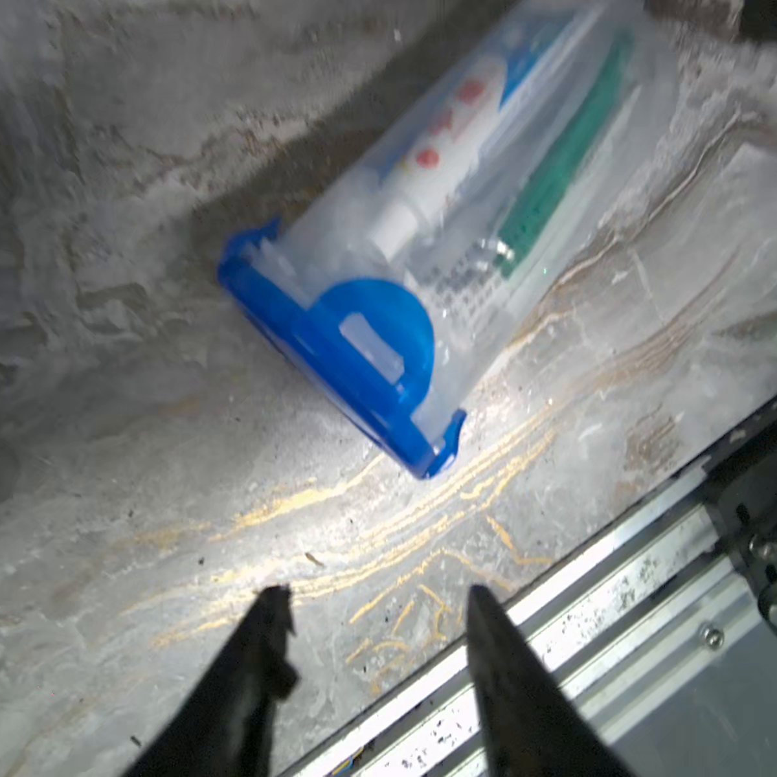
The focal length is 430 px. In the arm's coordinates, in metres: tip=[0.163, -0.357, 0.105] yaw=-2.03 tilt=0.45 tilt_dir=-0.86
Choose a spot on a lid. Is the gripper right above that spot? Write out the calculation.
Lid: at (357, 341)
Where the gripper would land: (336, 478)
Error right in the image ~ -0.001 m
Error up in the image ~ 0.056 m
Image right, in the arm's axes = (cos(yaw), sin(yaw)) = (cos(-2.03), sin(-2.03)) = (-0.443, -0.896)
Image up, in the arm's axes = (-sin(yaw), cos(yaw)) = (0.896, -0.443)
Move = error right * image right + error up * image up = -0.001 * (-0.443, -0.896) + 0.056 * (0.896, -0.443) = (0.051, -0.024) m
Goal = tip + move = (0.163, -0.357) + (0.051, -0.024) = (0.214, -0.381) m
Length of the move = sqrt(0.051**2 + (-0.024)**2) = 0.056 m
Lined up (within 0.02 m)? 0.056 >= 0.02, so no
